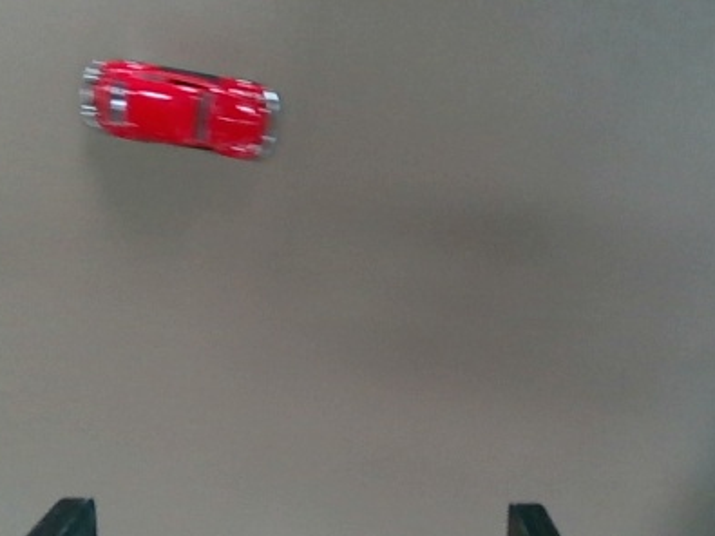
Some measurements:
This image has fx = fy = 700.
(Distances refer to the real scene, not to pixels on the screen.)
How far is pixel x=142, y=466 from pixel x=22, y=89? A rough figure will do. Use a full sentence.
In the real scene, pixel x=142, y=466 and pixel x=22, y=89 are separated by 27 centimeters, point to point.
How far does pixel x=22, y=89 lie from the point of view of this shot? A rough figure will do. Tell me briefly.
Pixel x=22, y=89 sits 42 centimeters from the camera.
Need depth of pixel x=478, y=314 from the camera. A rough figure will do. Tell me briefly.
Pixel x=478, y=314 lies at roughly 49 centimeters from the camera.
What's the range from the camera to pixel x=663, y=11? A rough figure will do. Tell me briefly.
Pixel x=663, y=11 is at a depth of 43 centimeters.
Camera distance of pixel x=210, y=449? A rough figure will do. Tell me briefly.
The camera is separated from pixel x=210, y=449 by 51 centimeters.
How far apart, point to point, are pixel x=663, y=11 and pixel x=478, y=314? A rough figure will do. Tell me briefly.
distance from pixel x=663, y=11 to pixel x=478, y=314 is roughly 22 centimeters
